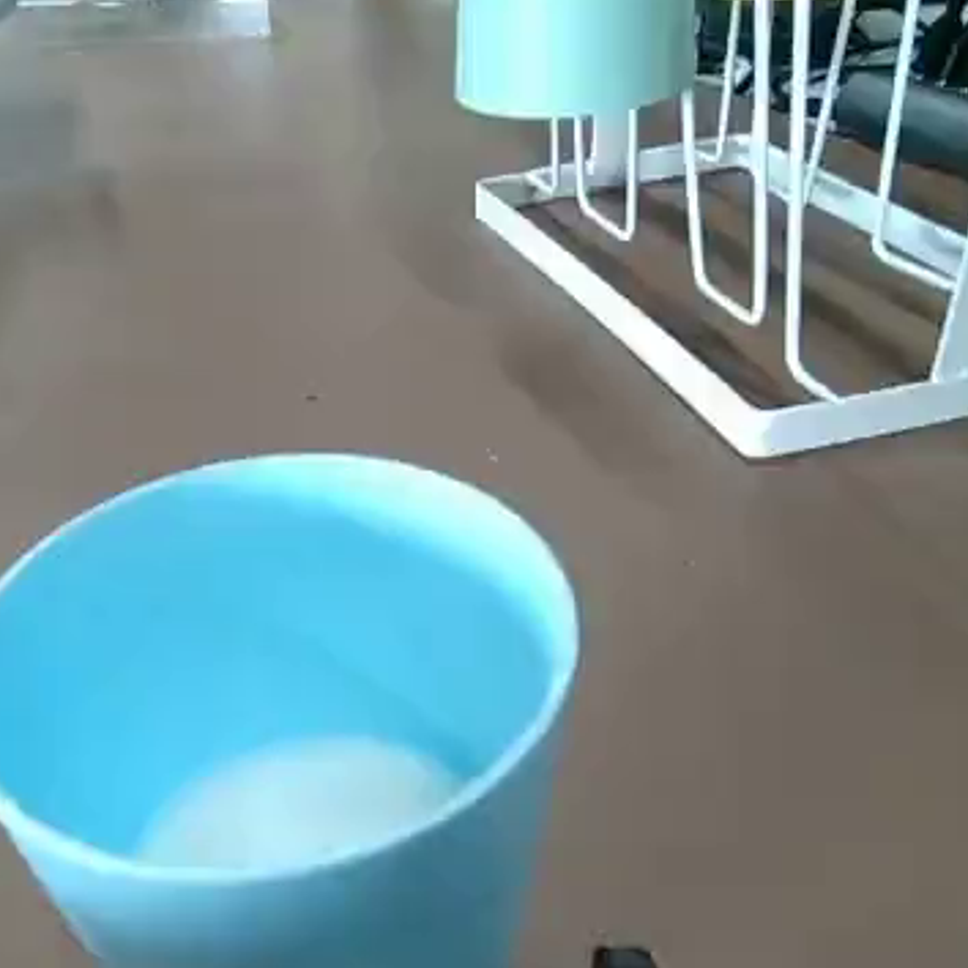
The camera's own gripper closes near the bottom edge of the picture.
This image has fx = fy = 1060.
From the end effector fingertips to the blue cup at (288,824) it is 0.02 m.
